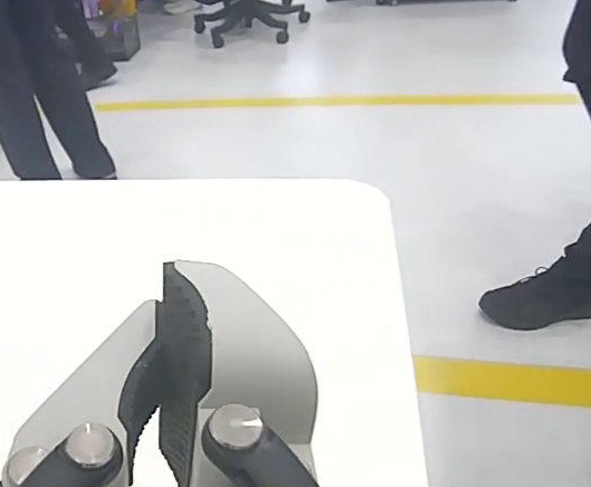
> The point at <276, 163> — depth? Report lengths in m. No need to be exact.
Roughly 1.97 metres.
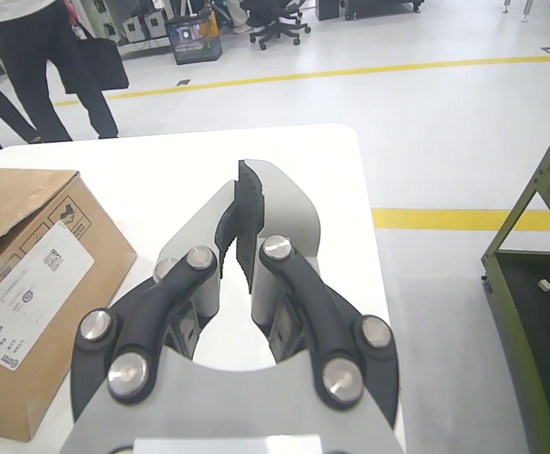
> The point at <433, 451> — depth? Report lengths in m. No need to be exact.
Roughly 0.75 metres.
